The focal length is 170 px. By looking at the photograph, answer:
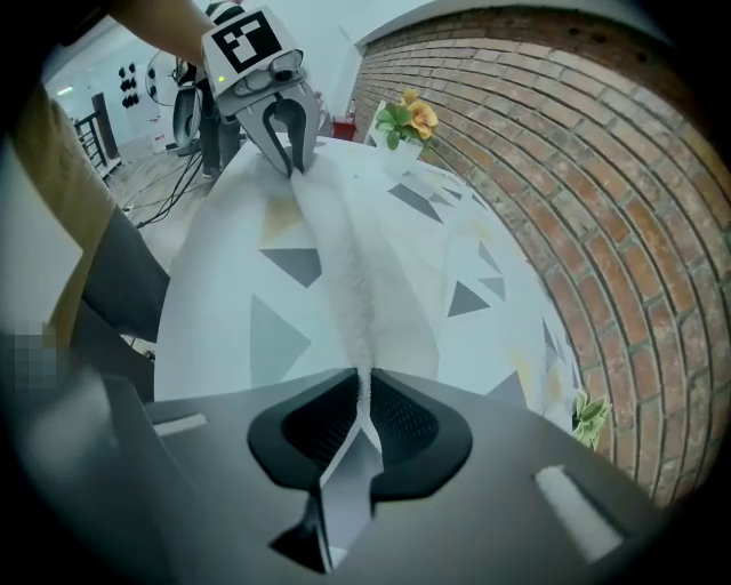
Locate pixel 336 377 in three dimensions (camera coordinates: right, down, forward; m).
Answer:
(-0.018, 0.054, 0.094)

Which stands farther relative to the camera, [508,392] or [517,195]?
[517,195]

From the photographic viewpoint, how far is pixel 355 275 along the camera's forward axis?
148 millimetres

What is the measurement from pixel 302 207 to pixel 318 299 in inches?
4.38

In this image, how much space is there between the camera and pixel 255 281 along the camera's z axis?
0.122 metres

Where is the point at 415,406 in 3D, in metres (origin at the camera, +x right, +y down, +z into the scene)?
(0.022, 0.054, 0.067)

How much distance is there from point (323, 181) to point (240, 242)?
0.461ft

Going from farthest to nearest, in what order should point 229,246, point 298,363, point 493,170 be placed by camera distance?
point 493,170 → point 229,246 → point 298,363

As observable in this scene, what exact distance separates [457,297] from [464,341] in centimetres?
5.0

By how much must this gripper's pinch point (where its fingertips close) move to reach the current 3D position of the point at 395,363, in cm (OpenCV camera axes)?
(3.0, 0.9, 2.3)

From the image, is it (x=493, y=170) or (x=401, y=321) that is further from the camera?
(x=493, y=170)

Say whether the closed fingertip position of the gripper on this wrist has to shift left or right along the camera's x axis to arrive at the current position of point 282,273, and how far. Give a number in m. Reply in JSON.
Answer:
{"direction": "left", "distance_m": 0.062}

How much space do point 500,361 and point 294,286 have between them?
225 mm

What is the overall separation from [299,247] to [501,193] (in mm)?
530

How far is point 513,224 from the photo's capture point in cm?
35.5

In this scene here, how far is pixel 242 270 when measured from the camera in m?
0.123

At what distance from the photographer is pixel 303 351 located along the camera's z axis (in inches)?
4.28

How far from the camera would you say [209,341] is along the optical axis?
90 millimetres

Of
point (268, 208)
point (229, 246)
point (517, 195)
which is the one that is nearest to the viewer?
point (229, 246)

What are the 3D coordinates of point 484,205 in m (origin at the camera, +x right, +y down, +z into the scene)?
(0.340, -0.232, 0.413)

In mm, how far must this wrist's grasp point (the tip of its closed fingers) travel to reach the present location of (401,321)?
56

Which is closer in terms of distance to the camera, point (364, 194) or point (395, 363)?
point (395, 363)

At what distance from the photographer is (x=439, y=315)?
160 millimetres

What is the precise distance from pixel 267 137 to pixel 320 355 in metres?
0.236

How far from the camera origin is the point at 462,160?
18.21 inches

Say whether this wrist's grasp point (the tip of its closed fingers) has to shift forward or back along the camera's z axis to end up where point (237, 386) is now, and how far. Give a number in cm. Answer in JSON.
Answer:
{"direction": "back", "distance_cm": 2.3}

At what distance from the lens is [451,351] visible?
0.471 feet
